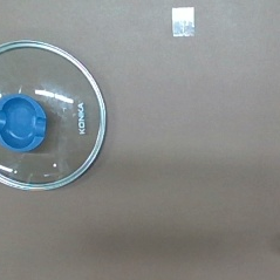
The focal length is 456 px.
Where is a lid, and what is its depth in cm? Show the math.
Location: (30, 128)
Edges: (30, 41), (30, 189)
Size in the image = 189 - 41 = 148 px
True size: about 17.0 cm
Distance from the camera = focal length * true size / size in the image = 456 * 17.0 / 148 = 52.4 cm
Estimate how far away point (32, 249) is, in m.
0.569
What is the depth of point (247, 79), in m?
0.523
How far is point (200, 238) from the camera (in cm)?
57.1
